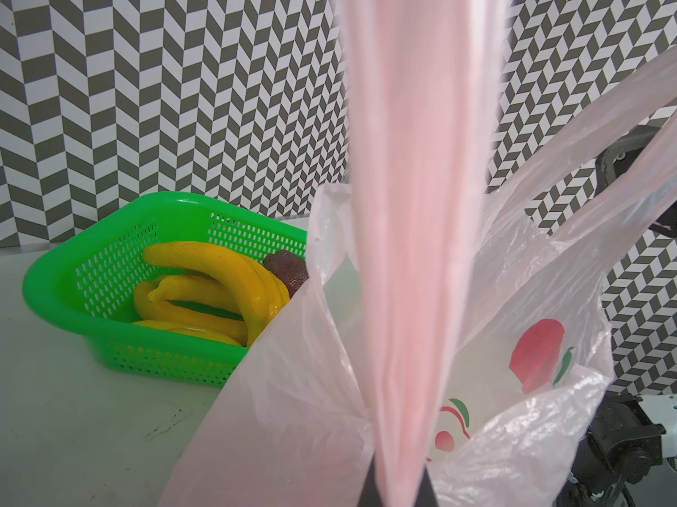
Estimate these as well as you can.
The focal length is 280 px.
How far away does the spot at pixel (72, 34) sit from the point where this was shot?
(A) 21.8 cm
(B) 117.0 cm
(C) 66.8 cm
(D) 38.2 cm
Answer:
(D) 38.2 cm
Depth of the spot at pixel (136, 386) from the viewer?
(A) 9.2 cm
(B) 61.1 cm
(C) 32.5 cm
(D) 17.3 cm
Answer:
(C) 32.5 cm
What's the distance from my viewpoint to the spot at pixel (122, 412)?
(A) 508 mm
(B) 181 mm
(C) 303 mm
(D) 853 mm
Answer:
(C) 303 mm
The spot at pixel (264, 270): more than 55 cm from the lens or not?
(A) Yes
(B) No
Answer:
(B) No
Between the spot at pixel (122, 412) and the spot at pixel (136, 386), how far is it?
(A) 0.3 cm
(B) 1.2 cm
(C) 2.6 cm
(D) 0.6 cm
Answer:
(C) 2.6 cm
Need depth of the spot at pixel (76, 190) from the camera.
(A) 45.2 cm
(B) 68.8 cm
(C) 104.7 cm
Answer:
(A) 45.2 cm
